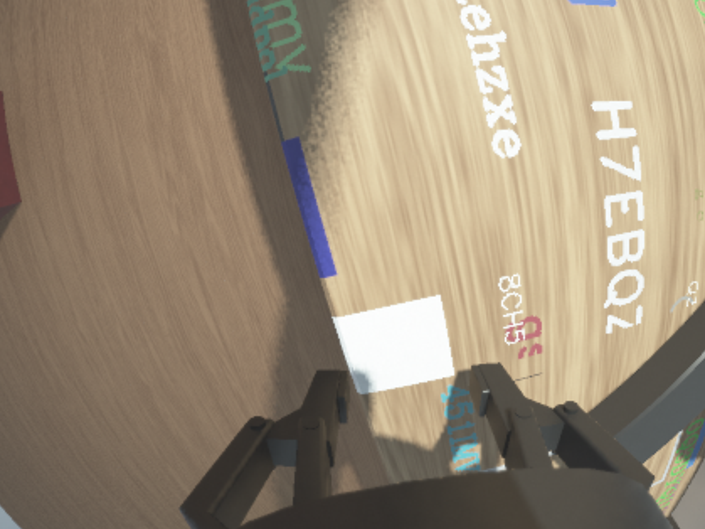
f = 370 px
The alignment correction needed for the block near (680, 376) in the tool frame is 11.4 cm to the right and 0.1 cm down.
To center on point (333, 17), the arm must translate left.
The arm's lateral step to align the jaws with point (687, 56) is 11.1 cm to the right.
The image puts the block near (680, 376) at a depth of 11.4 cm.
